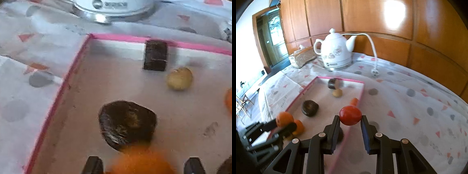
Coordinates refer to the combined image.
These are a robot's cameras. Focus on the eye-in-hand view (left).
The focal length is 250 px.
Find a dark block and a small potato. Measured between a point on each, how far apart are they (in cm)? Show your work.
Dark block: at (155, 54), depth ≈ 26.7 cm
Small potato: at (179, 78), depth ≈ 25.6 cm
Gap across the image ≈ 3.6 cm
Depth gap = 26.7 − 25.6 = 1.1 cm
Distance = √(gap across the image² + depth gap²) = √(3.6² + 1.1²) = 3.8 cm
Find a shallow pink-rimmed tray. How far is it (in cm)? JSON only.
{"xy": [50, 124], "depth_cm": 18.6}
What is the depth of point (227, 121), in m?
0.240
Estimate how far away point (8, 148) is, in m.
0.191
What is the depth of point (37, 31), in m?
0.347
